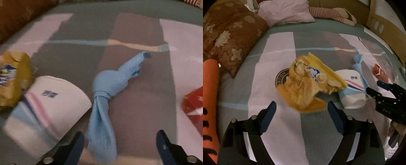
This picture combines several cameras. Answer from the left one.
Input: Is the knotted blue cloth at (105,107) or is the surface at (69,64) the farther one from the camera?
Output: surface at (69,64)
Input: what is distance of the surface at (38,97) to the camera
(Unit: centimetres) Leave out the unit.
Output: 13.6
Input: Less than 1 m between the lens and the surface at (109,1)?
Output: Yes
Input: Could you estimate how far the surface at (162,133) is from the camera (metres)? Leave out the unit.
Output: 0.092
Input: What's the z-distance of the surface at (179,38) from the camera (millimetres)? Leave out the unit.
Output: 271
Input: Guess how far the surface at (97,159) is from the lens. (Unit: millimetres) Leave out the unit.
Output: 124
